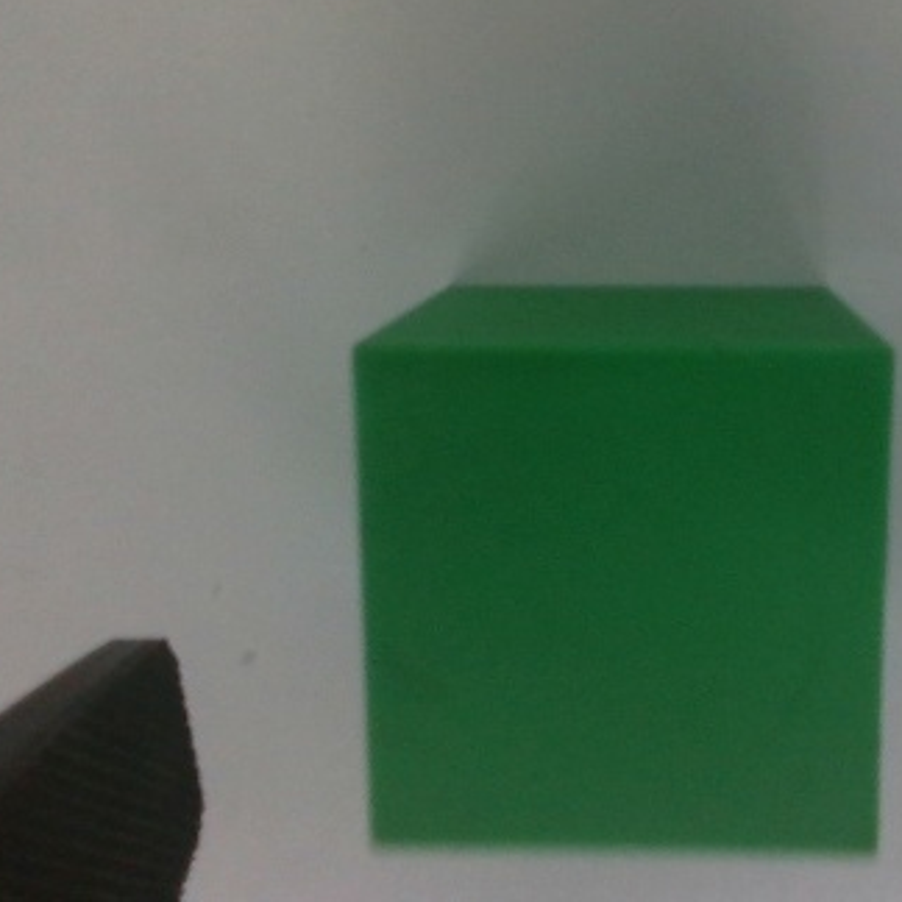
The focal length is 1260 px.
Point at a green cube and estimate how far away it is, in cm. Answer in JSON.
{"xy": [622, 438], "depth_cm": 11.6}
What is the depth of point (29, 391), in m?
0.168
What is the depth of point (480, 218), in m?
0.162
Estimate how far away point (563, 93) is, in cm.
15.8
